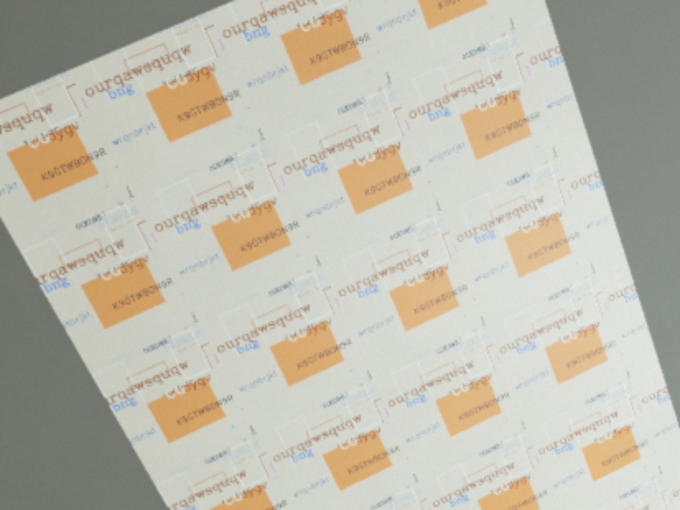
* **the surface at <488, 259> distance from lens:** 30.2cm
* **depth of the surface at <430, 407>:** 30.8cm
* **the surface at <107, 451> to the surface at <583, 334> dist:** 19.6cm
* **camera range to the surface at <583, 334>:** 31.4cm
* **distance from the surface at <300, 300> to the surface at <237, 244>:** 3.2cm
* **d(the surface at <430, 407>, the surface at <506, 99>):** 12.5cm
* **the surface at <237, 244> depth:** 28.5cm
